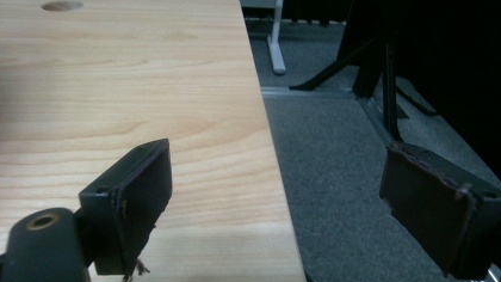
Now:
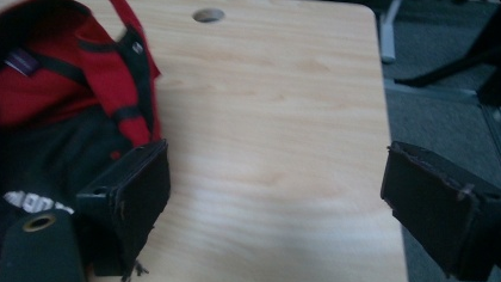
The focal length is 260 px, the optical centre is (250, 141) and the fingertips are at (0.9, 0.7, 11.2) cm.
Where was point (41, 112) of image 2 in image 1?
out of view
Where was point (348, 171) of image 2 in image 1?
[218, 109]
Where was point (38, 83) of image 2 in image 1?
out of view
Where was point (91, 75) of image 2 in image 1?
out of view
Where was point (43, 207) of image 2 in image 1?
out of view
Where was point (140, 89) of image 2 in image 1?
out of view
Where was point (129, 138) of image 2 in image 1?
out of view
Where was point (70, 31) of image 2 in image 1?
out of view
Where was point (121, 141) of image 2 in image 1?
out of view
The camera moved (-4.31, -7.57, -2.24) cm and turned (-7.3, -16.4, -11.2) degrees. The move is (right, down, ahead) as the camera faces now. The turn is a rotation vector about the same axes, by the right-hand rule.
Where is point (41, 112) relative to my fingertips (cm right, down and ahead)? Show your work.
Match in image 1: out of view, so can't triangulate
Estimated depth ≈ 23.9 cm
Right of the camera ≈ -19.4 cm
Down from the camera ≈ -2.7 cm
Offset = (right, down, depth) - fingertips = (-19.4, -2.7, 23.9) - (0.9, 0.7, 11.2) = (-20.3, -3.4, 12.7) cm
Between the fingers? no
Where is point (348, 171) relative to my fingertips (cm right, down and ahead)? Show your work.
Match in image 1: (218, 109)
Lens distortion: small
Corrected for the turn = (218, 109) rotated by (7.3, 16.4, 11.2) degrees = (303, 76)
Parallax in y = 76 - 171 = -95 px
Pixels from centre = 76 - 141 = -65 px
Depth = (focal length · move down - pixels from centre · move ahead) / parallax = (260 · (-7.57) - (-65) · (-2.24)) / (-95) = (-1968.2 - 145.6) / (-95) = -2113.8 / (-95) = 22.3 cm
Right of the camera = (x - centre x) · depth / focal length = (348 - 250) · 22.3 / 260 = 8.4 cm
Down from the camera = (y - centre y) · depth / focal length = (171 - 141) · 22.3 / 260 = 2.6 cm
Offset = (right, down, depth) - fingertips = (8.4, 2.6, 22.3) - (0.9, 0.7, 11.2) = (7.5, 1.9, 11.1) cm
Between the fingers? no
